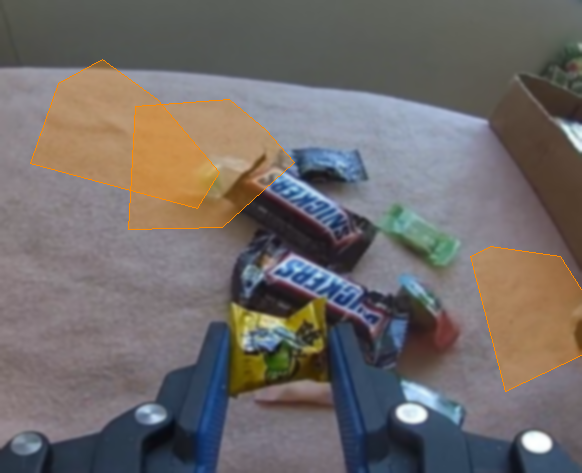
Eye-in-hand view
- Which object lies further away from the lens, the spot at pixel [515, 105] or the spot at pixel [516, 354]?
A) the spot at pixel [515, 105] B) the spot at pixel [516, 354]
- A)
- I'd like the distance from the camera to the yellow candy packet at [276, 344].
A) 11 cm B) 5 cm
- A)
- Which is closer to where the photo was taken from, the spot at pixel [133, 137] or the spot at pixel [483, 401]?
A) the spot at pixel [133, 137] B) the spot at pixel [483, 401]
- B)
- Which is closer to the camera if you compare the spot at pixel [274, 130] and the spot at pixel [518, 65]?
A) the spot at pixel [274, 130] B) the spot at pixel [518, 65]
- A)
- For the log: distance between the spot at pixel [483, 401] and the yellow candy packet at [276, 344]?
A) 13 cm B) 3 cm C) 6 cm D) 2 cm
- A)
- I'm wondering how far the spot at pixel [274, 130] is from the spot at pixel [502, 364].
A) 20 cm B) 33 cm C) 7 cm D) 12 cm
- A)
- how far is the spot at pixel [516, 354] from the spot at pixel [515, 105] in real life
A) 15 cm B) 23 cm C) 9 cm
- B)
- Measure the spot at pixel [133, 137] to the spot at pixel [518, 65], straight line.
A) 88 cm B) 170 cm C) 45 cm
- A)
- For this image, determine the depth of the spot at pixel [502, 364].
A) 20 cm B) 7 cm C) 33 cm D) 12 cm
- A)
